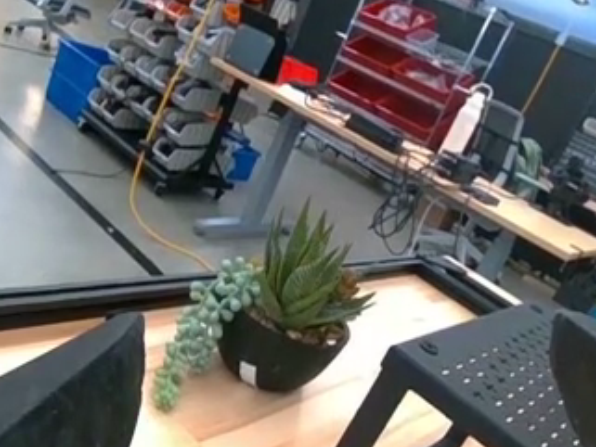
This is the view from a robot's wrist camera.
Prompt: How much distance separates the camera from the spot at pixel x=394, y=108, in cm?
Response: 409.5 cm.

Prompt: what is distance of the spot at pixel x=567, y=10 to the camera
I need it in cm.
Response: 462.2 cm.

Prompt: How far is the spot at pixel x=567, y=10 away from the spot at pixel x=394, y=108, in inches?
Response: 68.5 in.

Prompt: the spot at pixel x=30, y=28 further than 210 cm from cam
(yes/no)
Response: Yes.

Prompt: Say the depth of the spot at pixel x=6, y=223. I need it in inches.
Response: 91.9 in.

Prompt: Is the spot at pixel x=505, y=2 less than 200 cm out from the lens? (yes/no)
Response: No.

